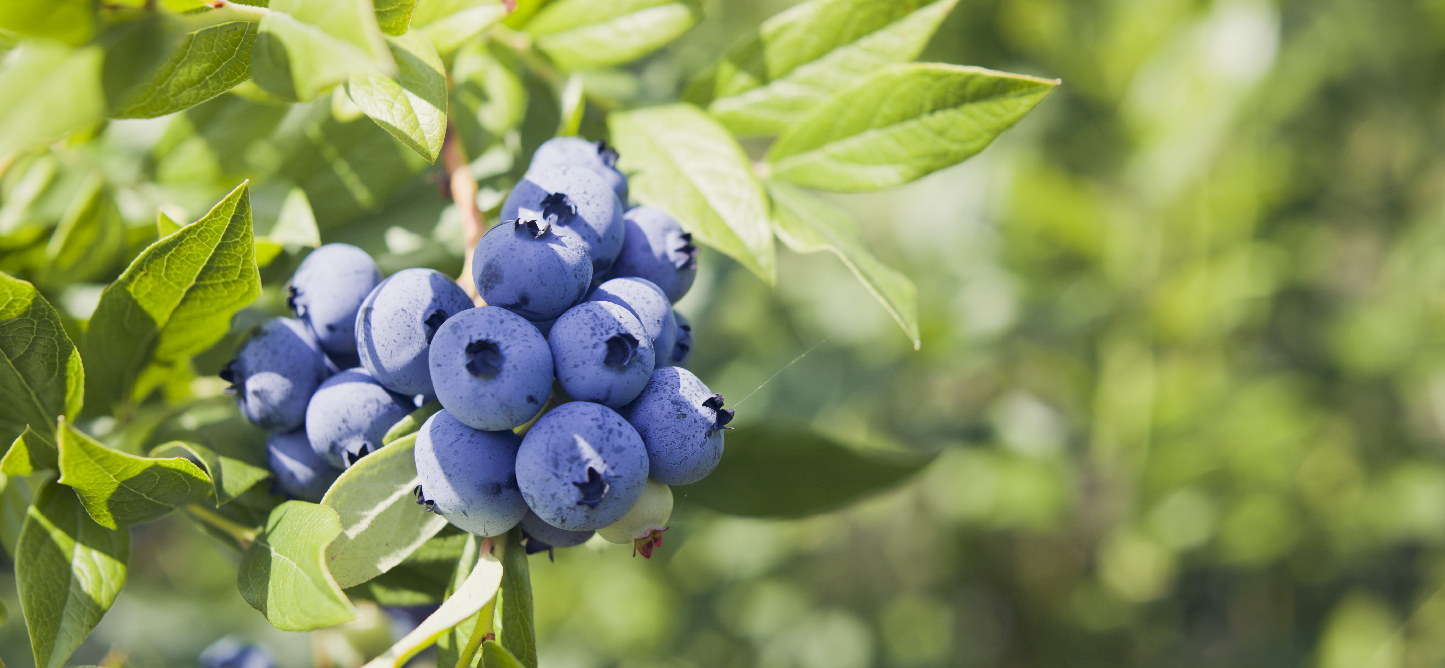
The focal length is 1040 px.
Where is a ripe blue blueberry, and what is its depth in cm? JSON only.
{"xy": [581, 466], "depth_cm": 11.1}
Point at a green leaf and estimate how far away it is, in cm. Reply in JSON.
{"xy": [903, 126], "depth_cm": 14.6}
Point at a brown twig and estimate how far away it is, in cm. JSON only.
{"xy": [464, 206], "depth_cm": 14.2}
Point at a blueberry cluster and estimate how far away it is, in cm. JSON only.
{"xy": [503, 367], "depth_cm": 11.1}
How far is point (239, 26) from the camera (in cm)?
11.1
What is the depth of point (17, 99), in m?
0.09
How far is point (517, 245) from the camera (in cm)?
11.8
